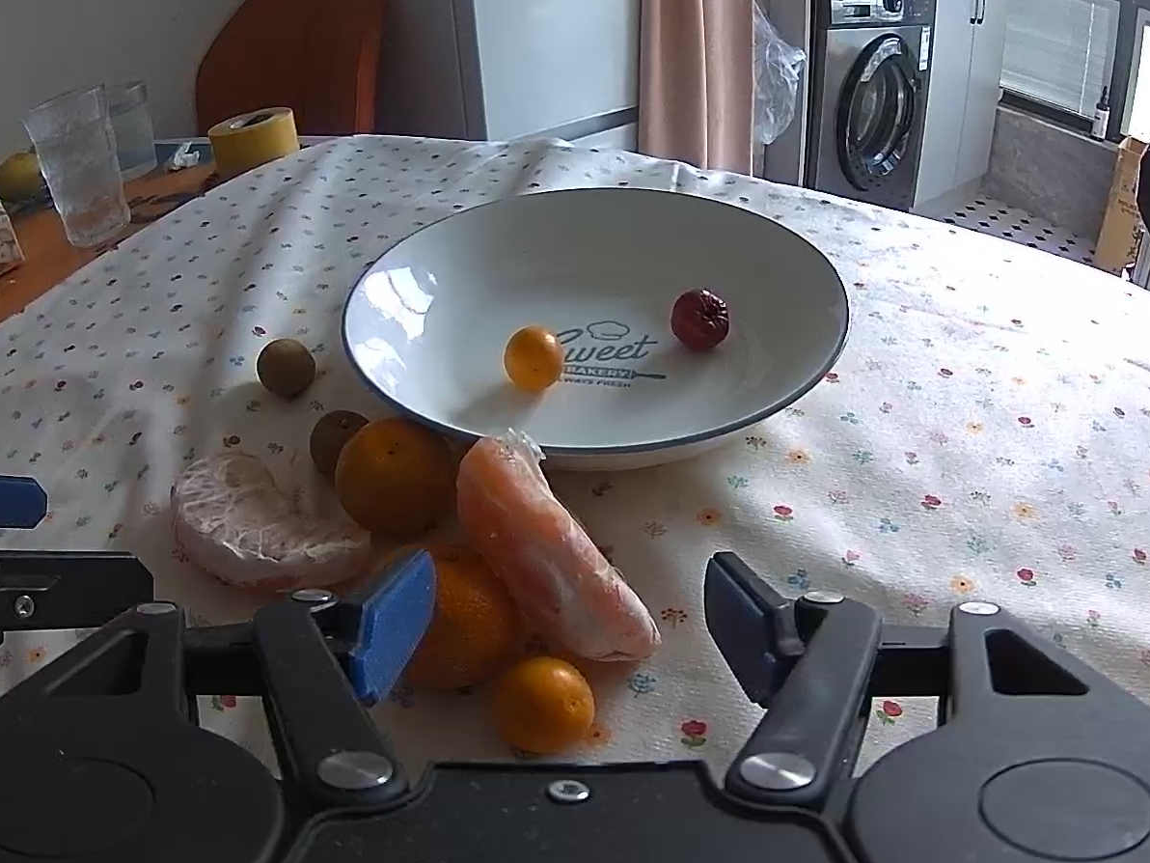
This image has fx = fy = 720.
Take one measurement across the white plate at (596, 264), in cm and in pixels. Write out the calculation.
True size ≈ 19.3 cm
Opposite edges: (343, 329), (846, 329)
Size in pixels = 846 - 343 = 503 px
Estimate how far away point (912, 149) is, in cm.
184.7
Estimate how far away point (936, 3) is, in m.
1.65
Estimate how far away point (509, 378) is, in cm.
28.8
